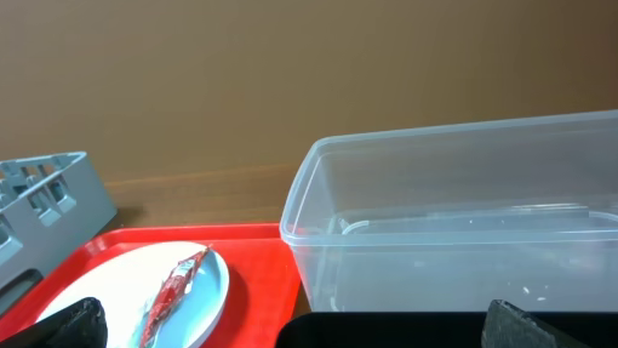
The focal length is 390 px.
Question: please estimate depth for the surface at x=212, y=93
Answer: 60.8 centimeters

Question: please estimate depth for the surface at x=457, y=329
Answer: 26.6 centimeters

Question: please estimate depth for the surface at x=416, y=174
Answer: 41.3 centimeters

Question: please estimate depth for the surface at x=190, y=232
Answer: 47.4 centimeters

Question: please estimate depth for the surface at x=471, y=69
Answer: 54.9 centimeters

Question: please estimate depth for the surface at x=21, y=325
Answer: 38.0 centimeters

